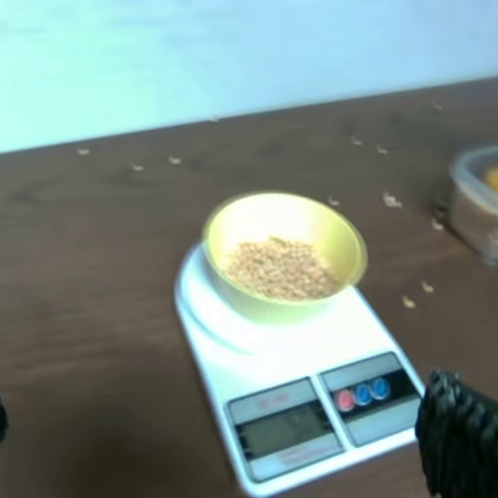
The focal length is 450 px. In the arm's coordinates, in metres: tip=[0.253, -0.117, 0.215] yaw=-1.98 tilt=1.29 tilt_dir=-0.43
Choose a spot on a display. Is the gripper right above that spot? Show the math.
Display: at (273, 433)
Spot straight below the gripper: below the picture
Offset right in the picture ≈ 0.051 m
Offset up in the picture ≈ 0.091 m
Picture right, in the arm's axes = (cos(yaw), sin(yaw)) = (cos(-1.98), sin(-1.98)) = (-0.398, -0.917)
Picture up, in the arm's axes = (-sin(yaw), cos(yaw)) = (0.917, -0.398)
Move = offset right × picture right + offset up × picture up = 0.051 × (-0.398, -0.917) + 0.091 × (0.917, -0.398) = (0.063, -0.083) m
Target = tip + move = (0.253, -0.117) + (0.063, -0.083) = (0.316, -0.200) m
Distance to move = √(0.063² + (-0.083)²) = 0.104 m
Lined up (within 0.02 m)? 0.104 ≥ 0.02, so no
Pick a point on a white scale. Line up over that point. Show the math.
White scale: at (313, 385)
Spot straight below the gripper: below the picture
Offset right in the picture ≈ 0.083 m
Offset up in the picture ≈ 0.126 m
Picture right, in the arm's axes = (cos(yaw), sin(yaw)) = (cos(-1.98), sin(-1.98)) = (-0.398, -0.917)
Picture up, in the arm's axes = (-sin(yaw), cos(yaw)) = (0.917, -0.398)
Move = offset right × picture right + offset up × picture up = 0.083 × (-0.398, -0.917) + 0.126 × (0.917, -0.398) = (0.083, -0.126) m
Target = tip + move = (0.253, -0.117) + (0.083, -0.126) = (0.336, -0.243) m
Distance to move = √(0.083² + (-0.126)²) = 0.151 m
Already lined up (within 0.02 m)? 0.151 ≥ 0.02, so no
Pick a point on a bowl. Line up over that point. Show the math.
Bowl: at (260, 215)
Spot straight below the gripper: below the picture
Offset right in the picture ≈ 0.049 m
Offset up in the picture ≈ 0.258 m
Picture right, in the arm's axes = (cos(yaw), sin(yaw)) = (cos(-1.98), sin(-1.98)) = (-0.398, -0.917)
Picture up, in the arm's axes = (-sin(yaw), cos(yaw)) = (0.917, -0.398)
Move = offset right × picture right + offset up × picture up = 0.049 × (-0.398, -0.917) + 0.258 × (0.917, -0.398) = (0.217, -0.148) m
Target = tip + move = (0.253, -0.117) + (0.217, -0.148) = (0.470, -0.265) m
Distance to move = √(0.217² + (-0.148)²) = 0.263 m
Already lined up (within 0.02 m)? 0.263 ≥ 0.02, so no
